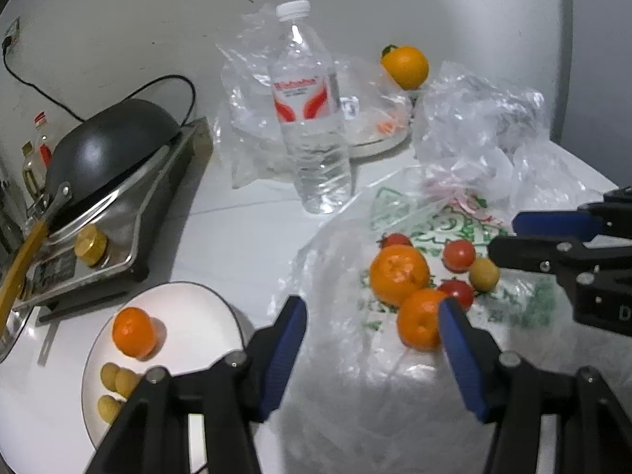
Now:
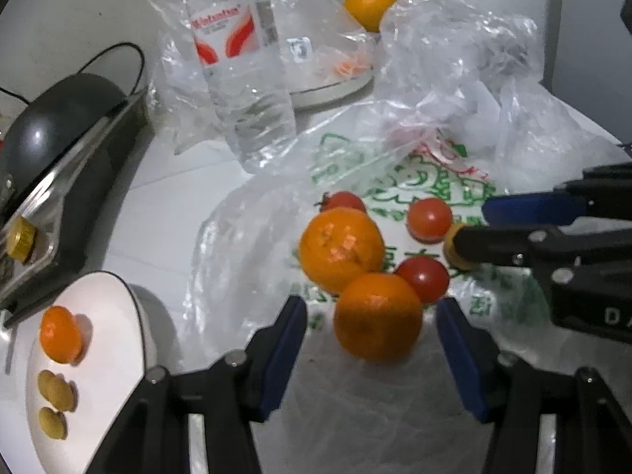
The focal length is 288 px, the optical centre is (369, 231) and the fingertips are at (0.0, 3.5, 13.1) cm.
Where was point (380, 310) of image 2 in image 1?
[431, 313]
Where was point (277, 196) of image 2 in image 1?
[347, 235]
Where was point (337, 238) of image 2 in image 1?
[400, 265]
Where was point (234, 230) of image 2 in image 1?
[323, 258]
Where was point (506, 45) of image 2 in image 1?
[519, 117]
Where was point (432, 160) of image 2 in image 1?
[460, 210]
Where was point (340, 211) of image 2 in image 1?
[398, 247]
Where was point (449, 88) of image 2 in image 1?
[475, 155]
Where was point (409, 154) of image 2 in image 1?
[444, 206]
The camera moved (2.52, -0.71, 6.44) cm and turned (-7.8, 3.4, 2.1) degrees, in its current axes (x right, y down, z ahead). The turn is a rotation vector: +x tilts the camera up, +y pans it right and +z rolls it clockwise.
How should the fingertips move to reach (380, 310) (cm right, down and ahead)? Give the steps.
Match in image 1: (431, 313)
Lens distortion: too large to triangulate
Depth by eye ~ 11.0 cm
Right of the camera = (x - centre x) * depth / focal length = (380 - 369) * 11.0 / 288 = 0.4 cm
Down from the camera = (y - centre y) * depth / focal length = (310 - 231) * 11.0 / 288 = 3.0 cm
Offset = (right, down, depth) - fingertips = (0.4, 3.0, 11.0) - (0.0, 3.5, 13.1) = (0.4, -0.5, -2.1) cm
Between the fingers? yes
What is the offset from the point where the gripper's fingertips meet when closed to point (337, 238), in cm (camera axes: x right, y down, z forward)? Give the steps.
Match in image 1: (400, 265)
Lens distortion: small
Corrected for the turn = (400, 265) rotated by (7.8, -3.4, -2.1) degrees = (383, 225)
Parallax in x = 383 - 337 = 46 px
Pixels from centre = 383 - 369 = 14 px
Depth = (focal length * move right - pixels from centre * move ahead) / parallax = (288 * 2.52 - 14 * 6.44) / 46 = (725.76 - 90.16) / 46 = 635.6 / 46 = 13.8 cm
Right of the camera = (x - centre x) * depth / focal length = (337 - 369) * 13.8 / 288 = -1.5 cm
Down from the camera = (y - centre y) * depth / focal length = (238 - 231) * 13.8 / 288 = 0.3 cm
Offset = (right, down, depth) - fingertips = (-1.5, 0.3, 13.8) - (0.0, 3.5, 13.1) = (-1.5, -3.2, 0.7) cm
Between the fingers? no
